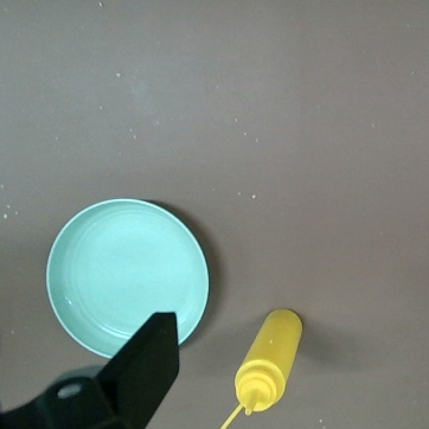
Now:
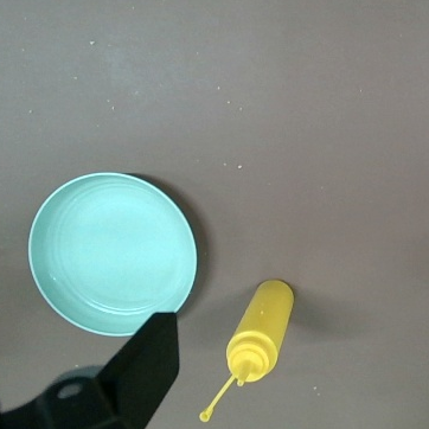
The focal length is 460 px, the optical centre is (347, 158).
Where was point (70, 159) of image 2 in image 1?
[91, 185]
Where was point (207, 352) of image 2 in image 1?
[216, 380]
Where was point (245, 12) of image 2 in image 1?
[264, 49]
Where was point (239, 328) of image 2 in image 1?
[248, 357]
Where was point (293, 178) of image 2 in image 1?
[305, 209]
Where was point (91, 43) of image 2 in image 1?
[118, 75]
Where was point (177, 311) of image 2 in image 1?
[187, 337]
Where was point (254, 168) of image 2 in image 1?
[267, 198]
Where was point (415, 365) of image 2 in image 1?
[422, 400]
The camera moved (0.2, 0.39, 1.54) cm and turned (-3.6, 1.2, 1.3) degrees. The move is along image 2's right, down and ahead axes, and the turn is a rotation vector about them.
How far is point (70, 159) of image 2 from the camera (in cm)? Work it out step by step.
Same point in image 1: (91, 185)
Lens distortion: small
Without the rotation = (91, 185) rotated by (3.6, -1.2, -1.3) degrees = (79, 162)
Parallax in x = 79 - 70 = 9 px, too small to triangulate
Depth ≈ 54.8 cm
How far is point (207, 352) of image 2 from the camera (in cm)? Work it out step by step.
Same point in image 1: (216, 380)
Lens distortion: small
Without the rotation = (216, 380) rotated by (3.6, -1.2, -1.3) degrees = (214, 349)
Parallax in x = 214 - 207 = 7 px, too small to triangulate
Depth ≈ 57.4 cm
